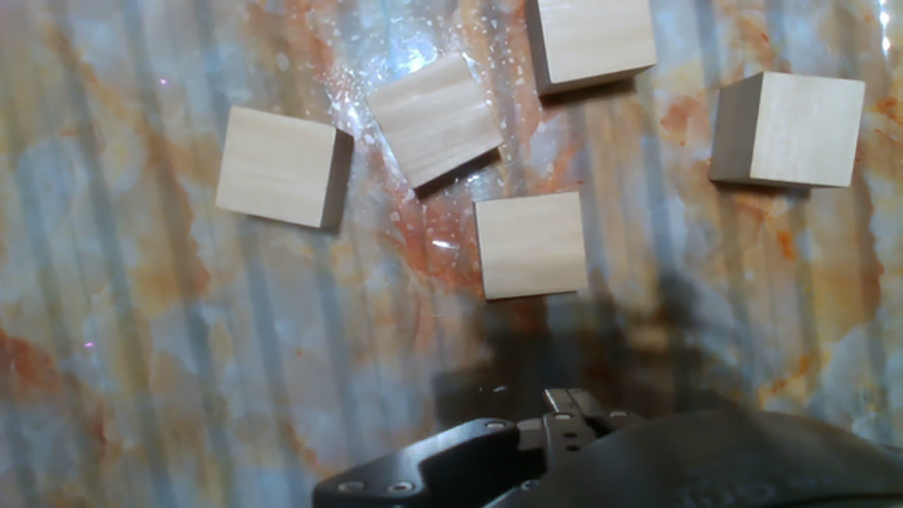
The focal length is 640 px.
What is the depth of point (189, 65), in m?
0.412
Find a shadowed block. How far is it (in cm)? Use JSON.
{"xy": [590, 34], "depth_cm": 35.7}
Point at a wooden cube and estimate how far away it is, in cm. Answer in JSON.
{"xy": [287, 154], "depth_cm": 36.2}
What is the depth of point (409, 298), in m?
0.430
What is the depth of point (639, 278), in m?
0.431
